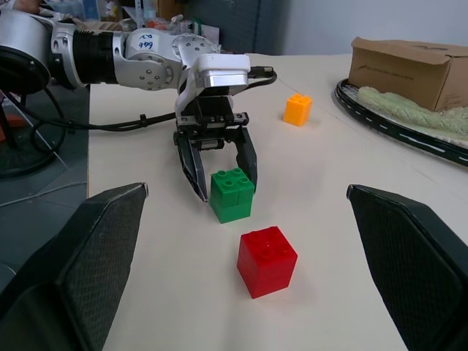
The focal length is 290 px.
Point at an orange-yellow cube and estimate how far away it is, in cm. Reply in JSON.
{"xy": [297, 105], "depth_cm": 44.2}
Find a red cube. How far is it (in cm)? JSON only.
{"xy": [267, 259], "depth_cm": 19.3}
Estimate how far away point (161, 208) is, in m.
0.276
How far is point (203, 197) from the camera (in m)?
0.271
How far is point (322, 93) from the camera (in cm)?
58.9
